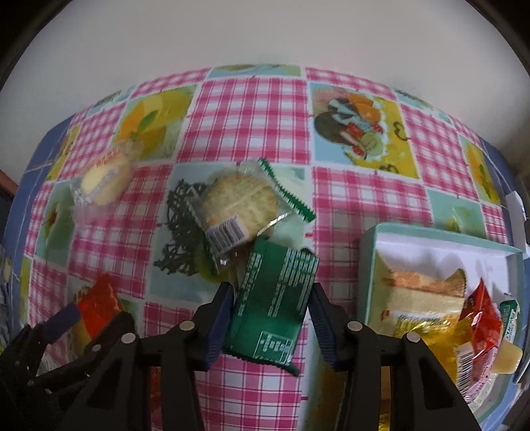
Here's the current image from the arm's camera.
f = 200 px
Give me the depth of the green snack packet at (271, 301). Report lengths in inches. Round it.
4 in
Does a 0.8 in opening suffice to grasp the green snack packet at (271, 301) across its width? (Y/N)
N
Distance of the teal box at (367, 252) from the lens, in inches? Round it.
5 in
